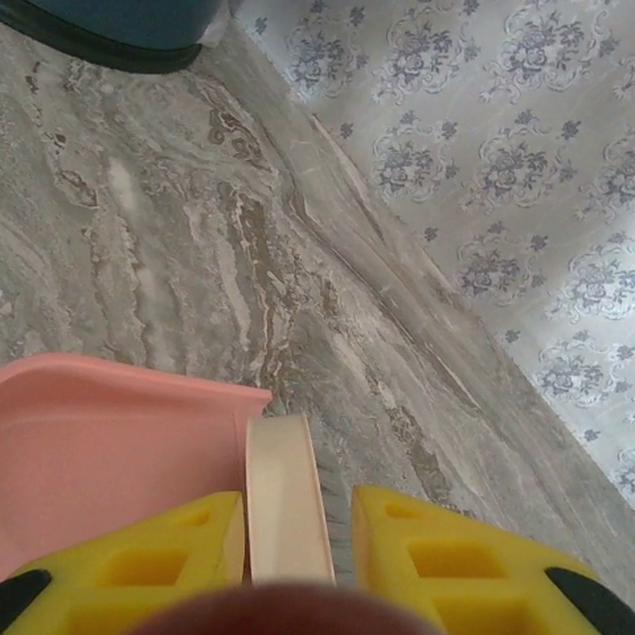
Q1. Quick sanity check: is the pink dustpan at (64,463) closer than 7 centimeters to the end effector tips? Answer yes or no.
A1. no

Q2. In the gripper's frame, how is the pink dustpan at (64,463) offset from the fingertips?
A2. left: 7.4 centimeters, down: 4.1 centimeters, forward: 6.1 centimeters

